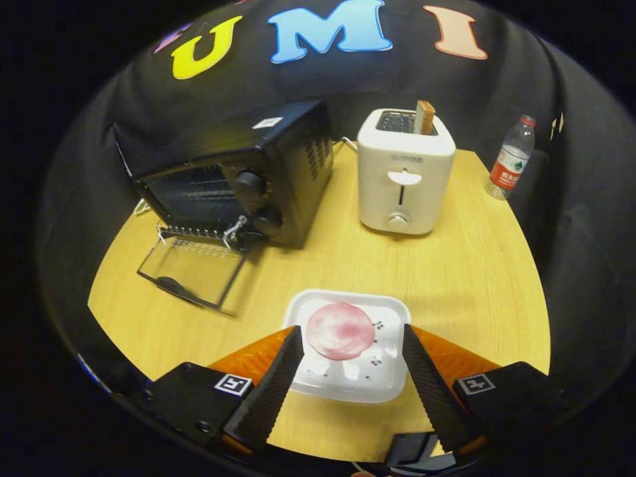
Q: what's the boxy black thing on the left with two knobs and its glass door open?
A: It's a toaster oven.
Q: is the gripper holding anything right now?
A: No, the jaws are open and nothing is gripped between them.
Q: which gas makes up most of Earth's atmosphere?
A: Nitrogen makes up most of it, at about 78 percent.
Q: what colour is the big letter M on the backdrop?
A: The letter M is light blue.
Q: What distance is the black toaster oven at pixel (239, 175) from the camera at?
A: 0.229m
